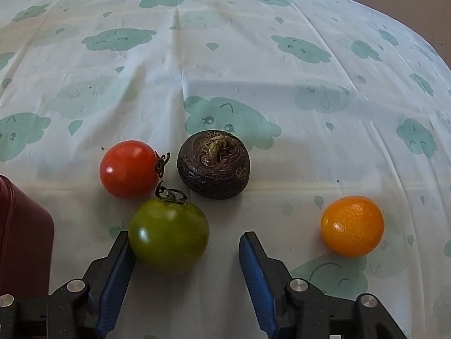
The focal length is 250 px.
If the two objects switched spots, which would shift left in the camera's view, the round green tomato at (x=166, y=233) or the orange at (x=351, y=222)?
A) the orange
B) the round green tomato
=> A)
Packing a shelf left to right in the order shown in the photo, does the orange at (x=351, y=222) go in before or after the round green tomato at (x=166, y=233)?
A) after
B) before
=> A)
